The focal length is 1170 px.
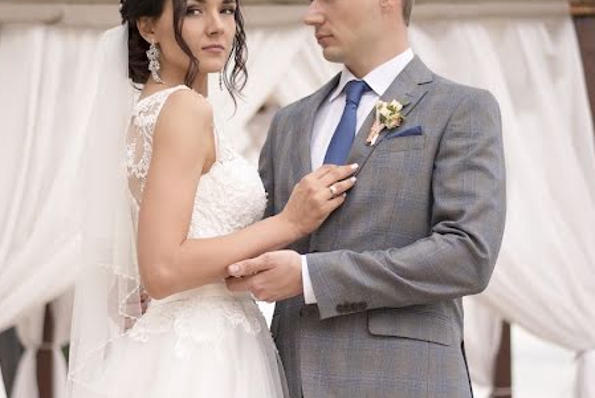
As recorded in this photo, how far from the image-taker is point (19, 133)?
5617mm

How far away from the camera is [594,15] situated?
227 inches

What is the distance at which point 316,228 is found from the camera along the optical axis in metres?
2.87

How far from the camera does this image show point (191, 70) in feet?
9.96

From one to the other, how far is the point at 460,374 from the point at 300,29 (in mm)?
3229

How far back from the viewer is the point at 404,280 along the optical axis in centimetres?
268

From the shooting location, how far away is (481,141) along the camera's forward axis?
2.83m

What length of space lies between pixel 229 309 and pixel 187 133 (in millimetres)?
464

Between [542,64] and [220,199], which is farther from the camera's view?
[542,64]

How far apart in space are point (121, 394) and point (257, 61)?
3.16 m

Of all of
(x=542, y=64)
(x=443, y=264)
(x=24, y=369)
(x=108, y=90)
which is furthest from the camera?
(x=24, y=369)

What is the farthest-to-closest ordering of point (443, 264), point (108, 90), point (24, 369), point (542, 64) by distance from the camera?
1. point (24, 369)
2. point (542, 64)
3. point (108, 90)
4. point (443, 264)

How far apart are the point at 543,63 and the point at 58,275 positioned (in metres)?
2.55

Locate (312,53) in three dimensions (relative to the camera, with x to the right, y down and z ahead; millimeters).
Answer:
(72, -721, 5840)

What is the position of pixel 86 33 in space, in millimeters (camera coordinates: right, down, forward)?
(-1042, -816, 5766)

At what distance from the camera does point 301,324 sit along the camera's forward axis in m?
2.92

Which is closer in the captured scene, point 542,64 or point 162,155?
point 162,155

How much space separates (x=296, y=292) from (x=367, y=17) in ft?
2.45

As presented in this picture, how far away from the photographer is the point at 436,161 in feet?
9.36

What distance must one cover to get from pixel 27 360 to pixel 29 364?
1.7 inches

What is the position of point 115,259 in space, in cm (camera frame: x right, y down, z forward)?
(-48, 16, 307)

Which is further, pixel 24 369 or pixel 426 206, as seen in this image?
pixel 24 369

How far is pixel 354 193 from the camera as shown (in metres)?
2.86
